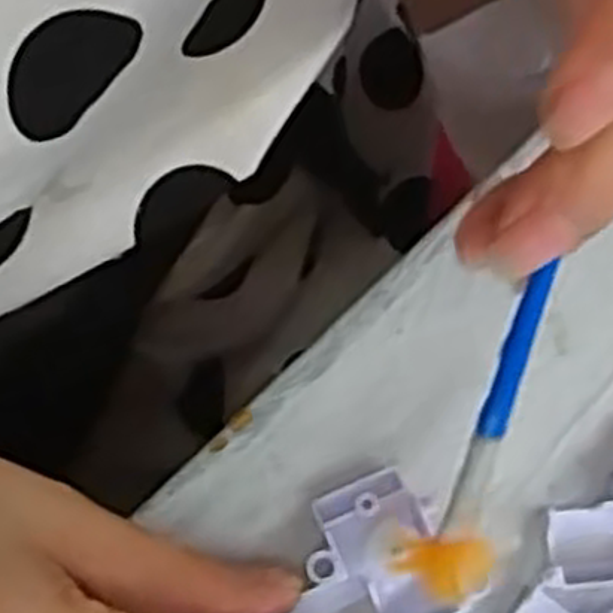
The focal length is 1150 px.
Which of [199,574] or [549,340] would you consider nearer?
[199,574]

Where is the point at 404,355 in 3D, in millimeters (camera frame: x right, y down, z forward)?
(23, 12, 271)

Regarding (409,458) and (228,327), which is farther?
(228,327)

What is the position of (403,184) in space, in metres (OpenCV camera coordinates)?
(0.039, -0.049, 0.468)

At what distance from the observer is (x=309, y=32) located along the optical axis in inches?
11.89

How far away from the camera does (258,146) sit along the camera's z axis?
309 mm

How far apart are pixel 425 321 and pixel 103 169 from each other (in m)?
0.090

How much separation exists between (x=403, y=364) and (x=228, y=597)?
7.0 centimetres

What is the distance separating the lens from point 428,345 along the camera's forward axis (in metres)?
0.271

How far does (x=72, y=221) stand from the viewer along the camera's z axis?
0.959 feet

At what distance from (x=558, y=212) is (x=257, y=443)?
0.376ft

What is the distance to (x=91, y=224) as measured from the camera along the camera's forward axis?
0.972 ft

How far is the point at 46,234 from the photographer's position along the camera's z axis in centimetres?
29.0

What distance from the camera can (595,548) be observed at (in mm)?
261

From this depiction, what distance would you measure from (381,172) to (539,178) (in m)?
0.281

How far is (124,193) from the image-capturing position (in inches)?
11.67

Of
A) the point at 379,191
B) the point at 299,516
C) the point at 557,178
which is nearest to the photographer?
the point at 557,178

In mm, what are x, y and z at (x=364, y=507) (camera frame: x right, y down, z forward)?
(13, 44, 250)

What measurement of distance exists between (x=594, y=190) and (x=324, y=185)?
25.2 centimetres

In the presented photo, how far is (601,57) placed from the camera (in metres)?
0.156

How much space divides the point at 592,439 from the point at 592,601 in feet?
0.122

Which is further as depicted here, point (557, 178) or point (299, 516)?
point (299, 516)

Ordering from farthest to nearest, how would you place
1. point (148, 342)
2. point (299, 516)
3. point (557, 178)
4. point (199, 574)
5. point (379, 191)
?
point (379, 191)
point (148, 342)
point (299, 516)
point (199, 574)
point (557, 178)
